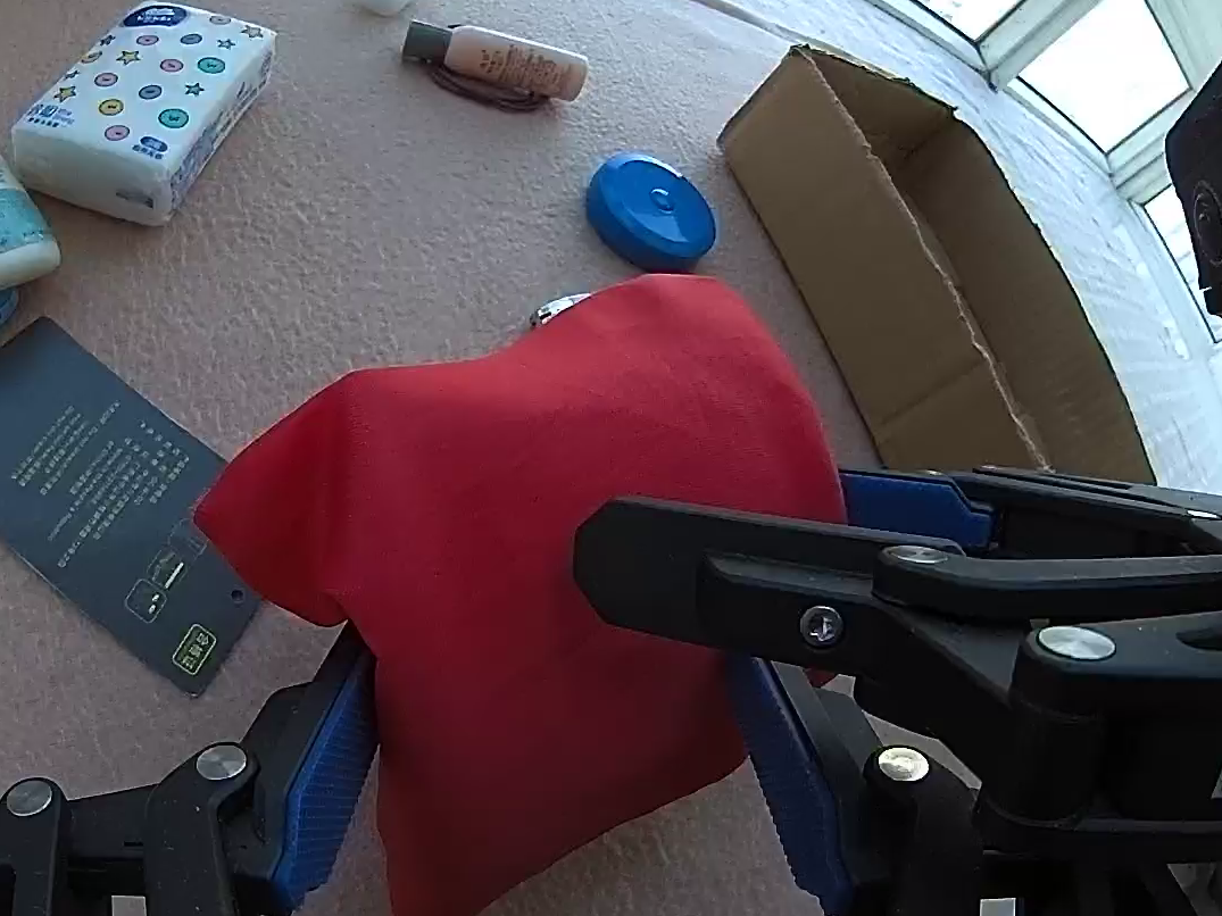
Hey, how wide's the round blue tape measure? roughly 4.7 centimetres
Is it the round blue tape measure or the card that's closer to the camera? the card
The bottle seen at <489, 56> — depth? roughly 23.4 centimetres
